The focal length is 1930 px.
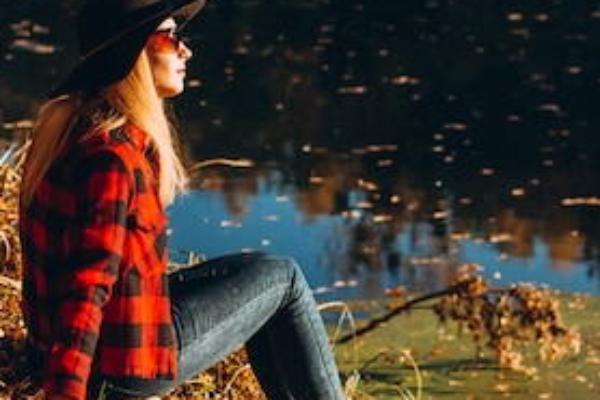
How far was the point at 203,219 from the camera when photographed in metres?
13.2

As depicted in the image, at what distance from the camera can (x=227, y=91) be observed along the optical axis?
692 inches

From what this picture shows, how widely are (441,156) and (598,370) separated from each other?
518cm

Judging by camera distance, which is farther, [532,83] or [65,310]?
[532,83]

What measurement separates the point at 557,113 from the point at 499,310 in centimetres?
771

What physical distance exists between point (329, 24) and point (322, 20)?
30 cm

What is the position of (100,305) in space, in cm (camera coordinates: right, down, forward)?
(-52, 28, 514)

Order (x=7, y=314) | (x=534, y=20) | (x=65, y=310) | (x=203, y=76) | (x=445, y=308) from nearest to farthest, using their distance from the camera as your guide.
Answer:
1. (x=65, y=310)
2. (x=7, y=314)
3. (x=445, y=308)
4. (x=203, y=76)
5. (x=534, y=20)

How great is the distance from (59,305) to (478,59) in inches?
578

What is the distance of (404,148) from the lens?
15.4m

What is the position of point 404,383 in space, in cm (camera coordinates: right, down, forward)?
(52, 91, 960)

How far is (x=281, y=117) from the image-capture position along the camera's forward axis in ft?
54.0

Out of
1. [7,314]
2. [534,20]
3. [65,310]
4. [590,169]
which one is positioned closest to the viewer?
[65,310]

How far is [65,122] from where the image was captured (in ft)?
17.2

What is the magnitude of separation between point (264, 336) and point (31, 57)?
44.0 feet

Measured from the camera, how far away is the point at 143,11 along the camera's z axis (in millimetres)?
5233

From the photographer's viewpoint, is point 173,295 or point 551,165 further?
point 551,165

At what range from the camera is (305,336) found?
5.84 meters

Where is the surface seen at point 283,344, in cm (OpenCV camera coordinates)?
(-5, 44, 586)

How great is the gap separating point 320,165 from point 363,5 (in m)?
8.39

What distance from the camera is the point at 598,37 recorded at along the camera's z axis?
20.9 m

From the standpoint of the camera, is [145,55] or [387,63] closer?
[145,55]

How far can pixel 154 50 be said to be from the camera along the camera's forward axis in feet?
17.5
